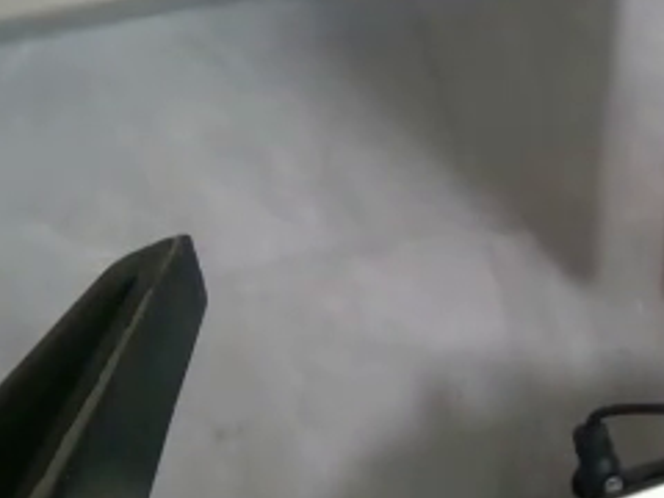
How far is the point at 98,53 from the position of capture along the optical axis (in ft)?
2.69

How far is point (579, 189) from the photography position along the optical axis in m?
0.79

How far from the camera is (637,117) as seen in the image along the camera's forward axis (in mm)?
804

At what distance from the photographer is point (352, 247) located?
0.79m

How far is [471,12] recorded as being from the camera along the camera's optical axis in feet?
2.69

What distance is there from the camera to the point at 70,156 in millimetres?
808

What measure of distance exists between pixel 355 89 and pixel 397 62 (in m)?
0.04

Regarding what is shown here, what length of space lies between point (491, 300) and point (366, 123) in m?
0.19

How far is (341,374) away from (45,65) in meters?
0.37

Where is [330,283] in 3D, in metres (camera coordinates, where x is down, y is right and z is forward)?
(0.030, 0.002, 0.780)

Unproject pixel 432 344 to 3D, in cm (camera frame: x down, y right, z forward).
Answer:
(8.1, 8.8, 76.3)

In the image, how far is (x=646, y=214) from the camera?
78.4cm

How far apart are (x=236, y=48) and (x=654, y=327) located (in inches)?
17.35

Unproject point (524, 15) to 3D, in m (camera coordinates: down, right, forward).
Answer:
(-0.215, 0.178, 0.821)

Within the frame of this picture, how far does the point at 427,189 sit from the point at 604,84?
0.19 meters

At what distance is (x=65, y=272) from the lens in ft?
2.59

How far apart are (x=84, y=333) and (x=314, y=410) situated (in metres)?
0.65

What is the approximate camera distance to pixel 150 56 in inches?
32.26
